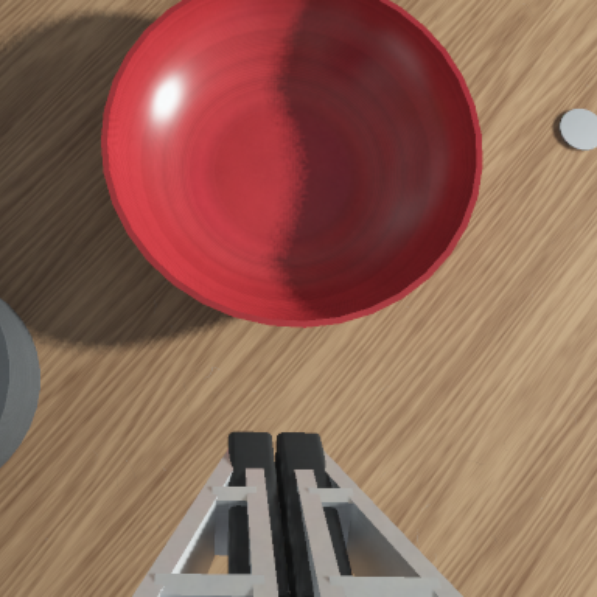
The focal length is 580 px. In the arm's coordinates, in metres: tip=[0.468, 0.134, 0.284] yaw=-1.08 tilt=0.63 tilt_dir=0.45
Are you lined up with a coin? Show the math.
Coin: pixel (580, 129)
Where the gripper would land if it went straight down: (228, 426)
Gap right in the image ≈ 0.197 m
Gap up in the image ≈ 0.167 m
Image right, in the arm's axes = (cos(yaw), sin(yaw)) = (cos(-1.08), sin(-1.08)) = (0.471, -0.882)
Image up, in the arm's axes = (-sin(yaw), cos(yaw)) = (0.882, 0.471)
Move = gap right · image right + gap up · image up = 0.197 · (0.471, -0.882) + 0.167 · (0.882, 0.471) = (0.240, -0.095) m
New position = tip + move = (0.468, 0.134) + (0.240, -0.095) = (0.708, 0.039) m
Length of the move = √(0.240² + (-0.095)²) = 0.258 m
Lined up (within 0.02 m)? 0.258 ≥ 0.02, so no
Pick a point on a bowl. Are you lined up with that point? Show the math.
Bowl: pixel (291, 156)
Where the gripper would land if it went straight down: (228, 426)
Gap right in the image ≈ 0.032 m
Gap up in the image ≈ 0.145 m
Image right, in the arm's axes = (cos(yaw), sin(yaw)) = (cos(-1.08), sin(-1.08)) = (0.471, -0.882)
Image up, in the arm's axes = (-sin(yaw), cos(yaw)) = (0.882, 0.471)
Move = gap right · image right + gap up · image up = 0.032 · (0.471, -0.882) + 0.145 · (0.882, 0.471) = (0.143, 0.040) m
New position = tip + move = (0.468, 0.134) + (0.143, 0.040) = (0.611, 0.174) m
Length of the move = √(0.143² + 0.040²) = 0.148 m
Lined up (within 0.02 m)? 0.148 ≥ 0.02, so no
